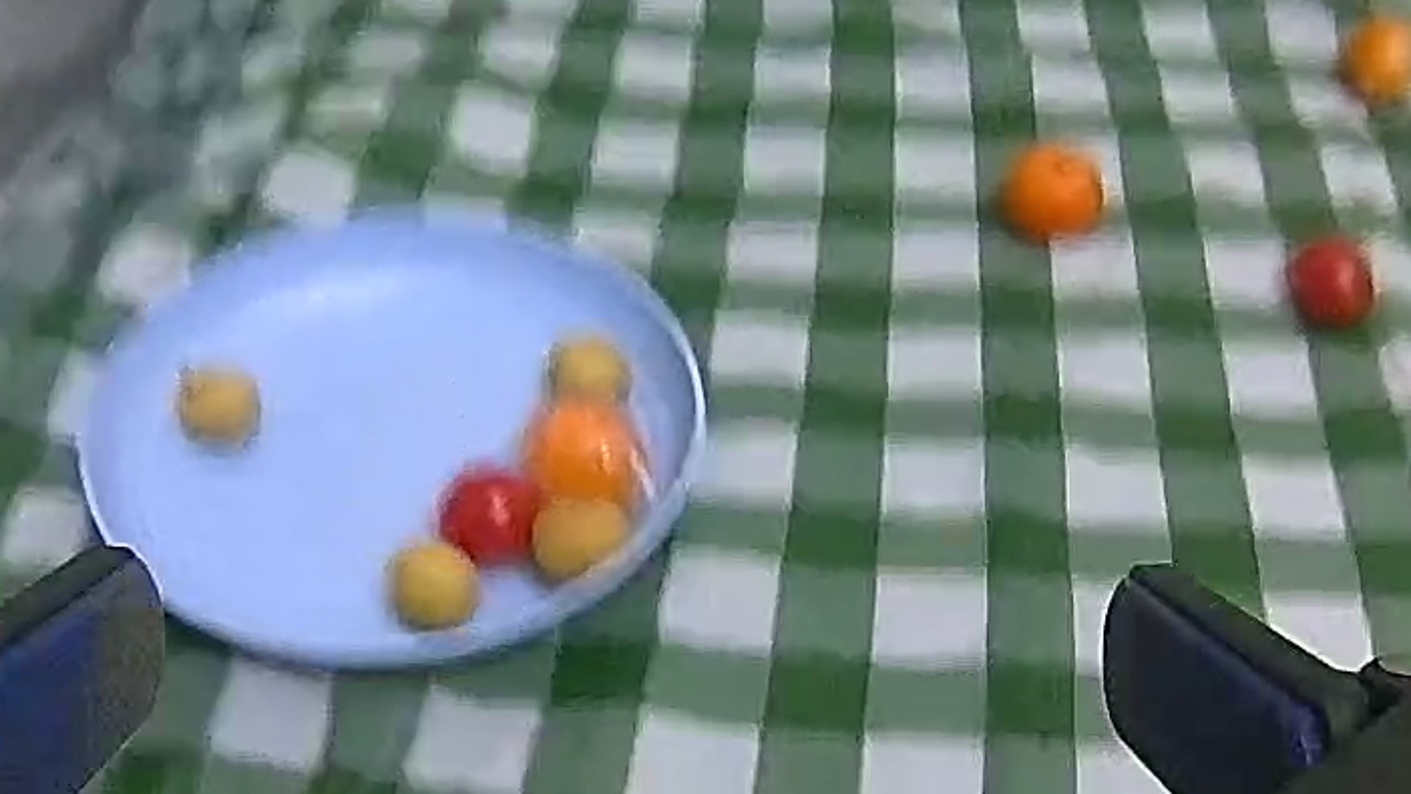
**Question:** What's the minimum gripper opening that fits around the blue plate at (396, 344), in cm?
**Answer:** The blue plate at (396, 344) measures 19.9 centimetres across.

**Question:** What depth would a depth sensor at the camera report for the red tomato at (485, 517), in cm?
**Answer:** The picture puts the red tomato at (485, 517) at a depth of 43.4 centimetres.

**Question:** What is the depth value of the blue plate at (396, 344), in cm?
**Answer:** The z-distance from the camera to the blue plate at (396, 344) is 52.3 centimetres.

